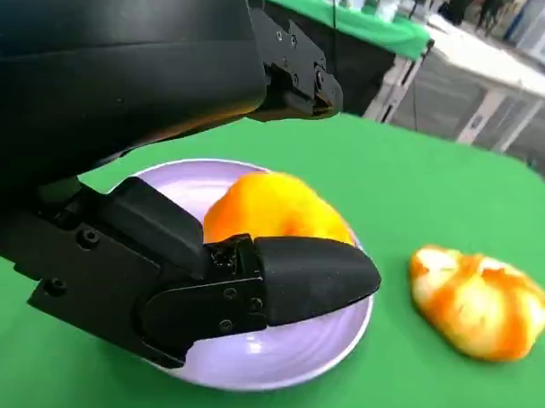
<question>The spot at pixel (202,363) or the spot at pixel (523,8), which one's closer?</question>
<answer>The spot at pixel (202,363).</answer>
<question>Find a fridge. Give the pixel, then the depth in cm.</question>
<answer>Not found.</answer>
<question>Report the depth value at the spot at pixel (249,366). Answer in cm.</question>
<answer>19.5 centimetres.</answer>
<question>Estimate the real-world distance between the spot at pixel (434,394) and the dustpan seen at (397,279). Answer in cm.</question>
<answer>Not in the image.</answer>
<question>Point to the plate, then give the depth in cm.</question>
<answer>(277,357), 20.5 centimetres</answer>
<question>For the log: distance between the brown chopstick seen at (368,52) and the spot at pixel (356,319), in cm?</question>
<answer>No brown chopstick visible.</answer>
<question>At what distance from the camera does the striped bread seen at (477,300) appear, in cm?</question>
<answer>25.3 centimetres.</answer>
